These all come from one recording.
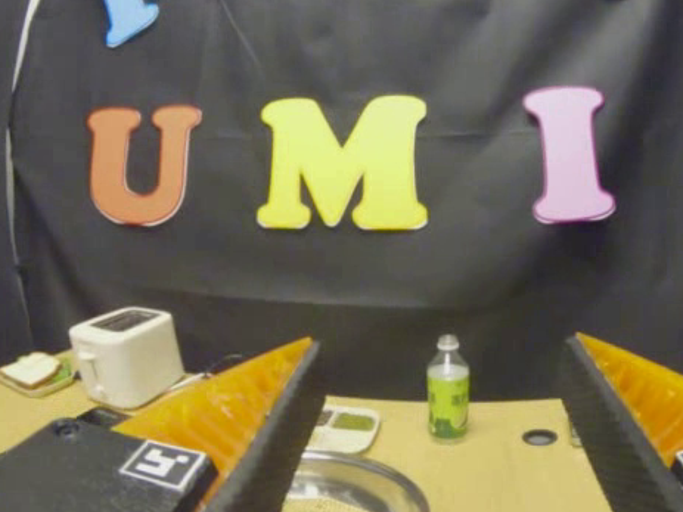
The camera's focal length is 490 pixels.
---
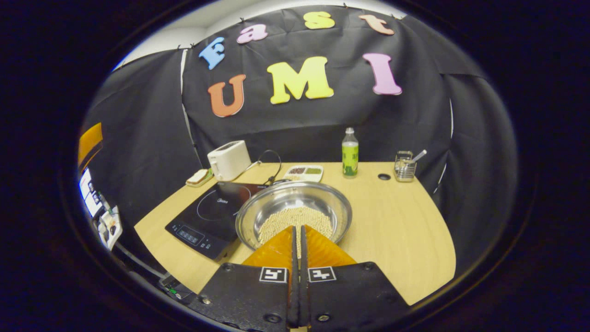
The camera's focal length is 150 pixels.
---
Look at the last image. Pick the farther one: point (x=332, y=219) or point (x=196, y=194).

point (x=196, y=194)

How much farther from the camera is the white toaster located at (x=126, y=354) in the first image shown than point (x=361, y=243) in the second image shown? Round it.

47 cm

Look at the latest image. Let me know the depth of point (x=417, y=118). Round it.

59 cm

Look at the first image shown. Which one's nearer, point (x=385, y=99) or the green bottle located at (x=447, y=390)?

the green bottle located at (x=447, y=390)

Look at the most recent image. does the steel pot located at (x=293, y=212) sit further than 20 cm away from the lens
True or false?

true

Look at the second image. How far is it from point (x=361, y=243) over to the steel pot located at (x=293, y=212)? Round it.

21 cm

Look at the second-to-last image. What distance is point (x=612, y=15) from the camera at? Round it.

77 cm

